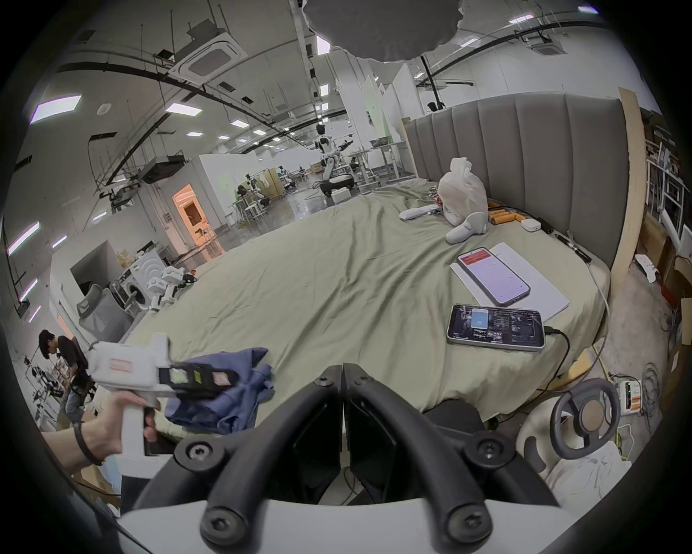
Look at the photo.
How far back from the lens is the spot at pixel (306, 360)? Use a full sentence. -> The camera depth at the spot at pixel (306, 360) is 32.0 cm.
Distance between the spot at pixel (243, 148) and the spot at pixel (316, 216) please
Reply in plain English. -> Straight-line distance, the spot at pixel (243, 148) to the spot at pixel (316, 216): 794.6 cm.
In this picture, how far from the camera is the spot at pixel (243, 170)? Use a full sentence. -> The range from the camera to the spot at pixel (243, 170) is 665.5 cm.
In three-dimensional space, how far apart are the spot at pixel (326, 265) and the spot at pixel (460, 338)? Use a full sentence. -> The Euclidean distance from the spot at pixel (326, 265) to the spot at pixel (460, 338) measures 40.2 cm.
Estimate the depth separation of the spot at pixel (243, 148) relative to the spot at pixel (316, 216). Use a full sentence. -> How much farther the spot at pixel (243, 148) is than the spot at pixel (316, 216) from the camera: 517.4 cm.
